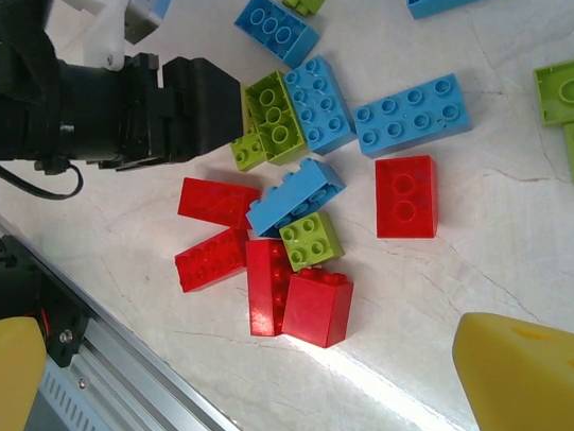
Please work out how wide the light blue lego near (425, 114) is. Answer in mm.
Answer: Close to 33 mm.
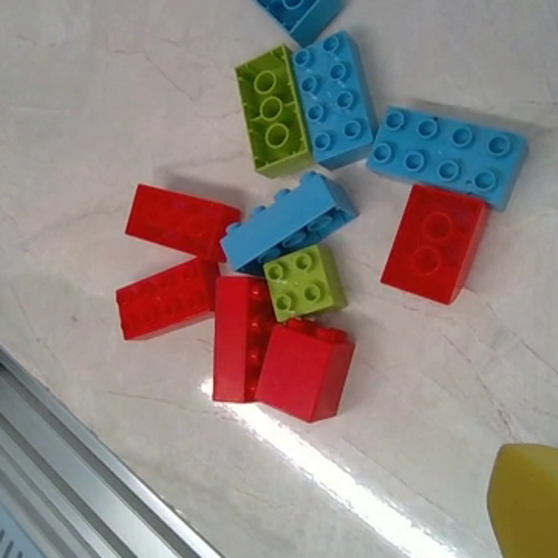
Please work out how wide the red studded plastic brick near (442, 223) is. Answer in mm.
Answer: Close to 33 mm.
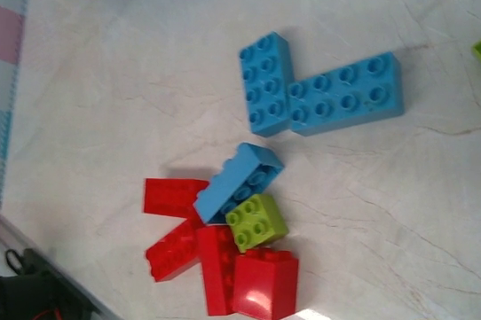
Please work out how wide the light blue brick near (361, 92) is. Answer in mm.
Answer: Close to 34 mm.
